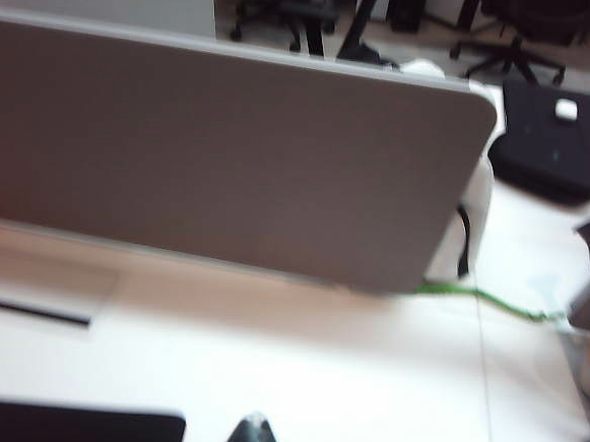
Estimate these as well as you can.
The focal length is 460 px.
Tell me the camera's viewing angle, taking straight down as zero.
45 degrees

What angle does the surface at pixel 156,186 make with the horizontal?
88 degrees

